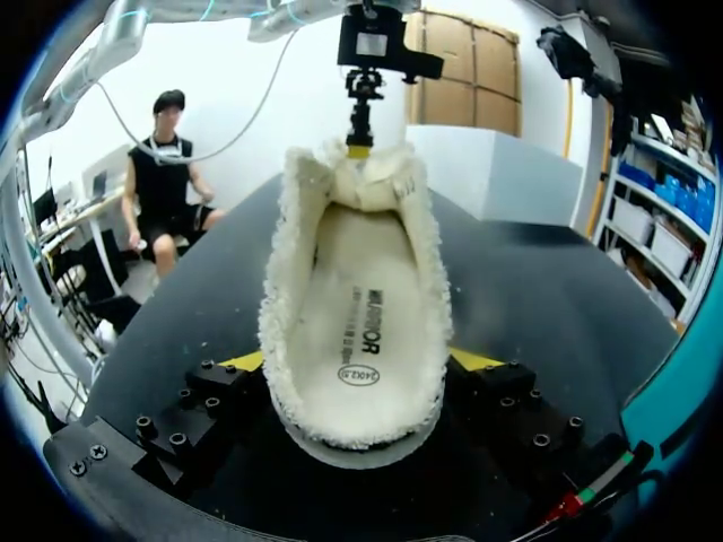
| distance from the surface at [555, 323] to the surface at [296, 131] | 60.1 inches. |
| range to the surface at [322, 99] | 46.0 inches. |
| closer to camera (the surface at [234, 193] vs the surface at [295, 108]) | The surface at [295, 108]. |
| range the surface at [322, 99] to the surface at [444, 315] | 59.4 inches. |
